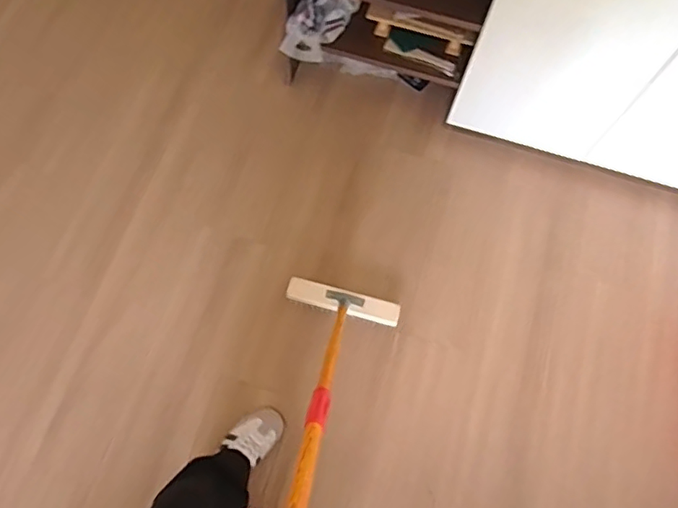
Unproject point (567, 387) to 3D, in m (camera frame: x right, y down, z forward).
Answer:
(0.566, 0.329, 1.398)

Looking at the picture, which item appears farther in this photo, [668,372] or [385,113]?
[385,113]

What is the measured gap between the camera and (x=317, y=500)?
1.324 meters

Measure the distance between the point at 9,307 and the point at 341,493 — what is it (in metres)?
0.942

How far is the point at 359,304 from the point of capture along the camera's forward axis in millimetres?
1388

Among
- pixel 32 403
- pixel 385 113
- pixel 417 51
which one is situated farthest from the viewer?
pixel 385 113

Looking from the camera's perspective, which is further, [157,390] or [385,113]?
[385,113]

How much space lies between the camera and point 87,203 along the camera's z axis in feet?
4.894

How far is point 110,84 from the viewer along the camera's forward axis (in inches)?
63.75

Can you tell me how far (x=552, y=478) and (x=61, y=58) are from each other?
1743 mm

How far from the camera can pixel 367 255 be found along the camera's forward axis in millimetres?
1533

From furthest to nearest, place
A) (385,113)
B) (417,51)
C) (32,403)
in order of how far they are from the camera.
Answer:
(385,113)
(417,51)
(32,403)

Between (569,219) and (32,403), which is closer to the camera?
(32,403)

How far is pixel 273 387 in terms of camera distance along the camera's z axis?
4.557 ft

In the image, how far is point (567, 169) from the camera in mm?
1569

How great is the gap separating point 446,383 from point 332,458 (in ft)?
1.099

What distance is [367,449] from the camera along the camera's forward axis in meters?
1.345

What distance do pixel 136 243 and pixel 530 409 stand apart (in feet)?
3.547

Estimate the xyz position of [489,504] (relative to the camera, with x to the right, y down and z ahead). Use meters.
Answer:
(0.345, 0.575, 1.298)

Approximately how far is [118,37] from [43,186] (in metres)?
0.513

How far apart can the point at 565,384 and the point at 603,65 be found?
2.480 ft

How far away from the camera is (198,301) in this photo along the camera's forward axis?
1430 millimetres

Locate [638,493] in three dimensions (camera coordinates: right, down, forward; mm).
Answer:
(698, 558, 1322)
